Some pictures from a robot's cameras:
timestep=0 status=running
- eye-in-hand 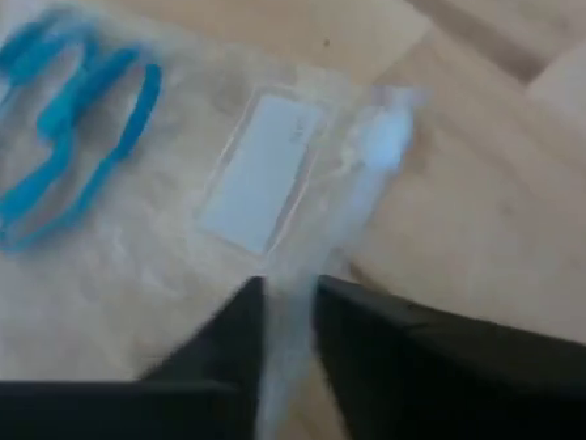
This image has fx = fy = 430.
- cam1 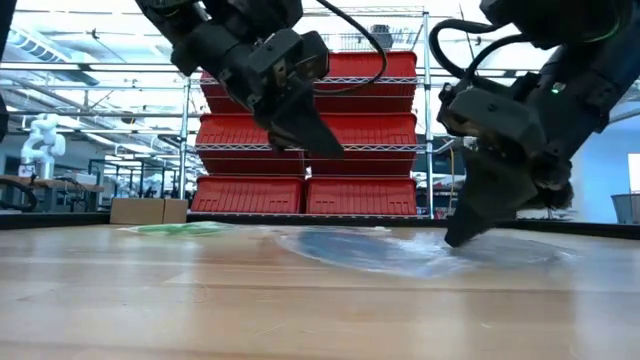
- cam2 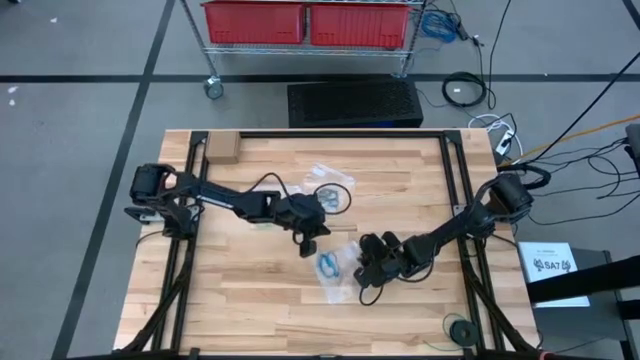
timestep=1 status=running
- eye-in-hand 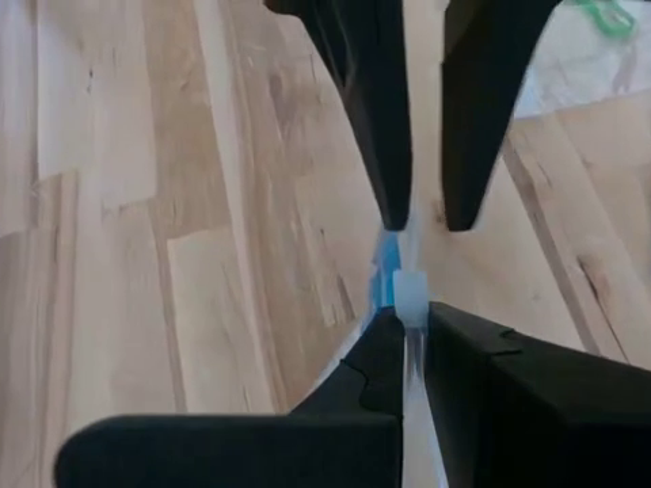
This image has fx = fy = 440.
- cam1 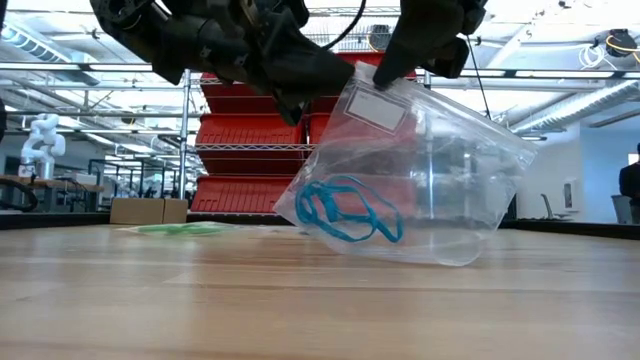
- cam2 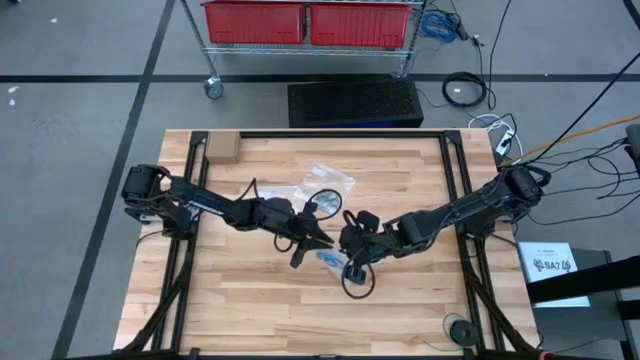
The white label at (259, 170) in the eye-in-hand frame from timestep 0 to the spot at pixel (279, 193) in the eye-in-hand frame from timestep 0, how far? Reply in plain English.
Straight-line distance, the white label at (259, 170) in the eye-in-hand frame from timestep 0 to the spot at pixel (279, 193) in the eye-in-hand frame from timestep 0: 0.9 cm.
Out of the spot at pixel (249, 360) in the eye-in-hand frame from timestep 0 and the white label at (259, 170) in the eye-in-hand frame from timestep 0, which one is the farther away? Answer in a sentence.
Comparing the spot at pixel (249, 360) in the eye-in-hand frame from timestep 0 with the white label at (259, 170) in the eye-in-hand frame from timestep 0, the object at greater depth is the white label at (259, 170) in the eye-in-hand frame from timestep 0.
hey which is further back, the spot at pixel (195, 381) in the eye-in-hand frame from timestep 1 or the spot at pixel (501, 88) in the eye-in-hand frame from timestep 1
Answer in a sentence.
Comparing the spot at pixel (501, 88) in the eye-in-hand frame from timestep 1 and the spot at pixel (195, 381) in the eye-in-hand frame from timestep 1, the more distant object is the spot at pixel (195, 381) in the eye-in-hand frame from timestep 1.
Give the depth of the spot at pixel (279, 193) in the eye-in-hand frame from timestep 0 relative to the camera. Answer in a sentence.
Looking through the camera, the spot at pixel (279, 193) in the eye-in-hand frame from timestep 0 is about 12.3 cm away.
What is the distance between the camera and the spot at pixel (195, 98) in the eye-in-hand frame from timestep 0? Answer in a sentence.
The spot at pixel (195, 98) in the eye-in-hand frame from timestep 0 lies at roughly 13.4 cm from the camera.
